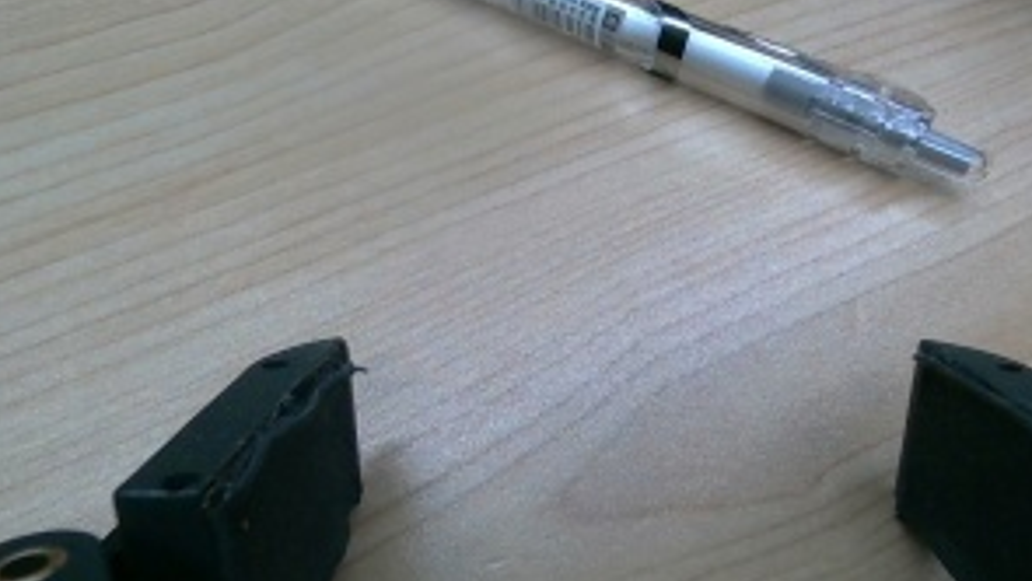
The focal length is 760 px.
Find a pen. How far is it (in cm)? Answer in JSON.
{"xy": [827, 103], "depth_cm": 12.6}
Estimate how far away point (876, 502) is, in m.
0.102
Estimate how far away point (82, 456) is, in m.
0.105
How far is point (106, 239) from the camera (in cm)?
12.3
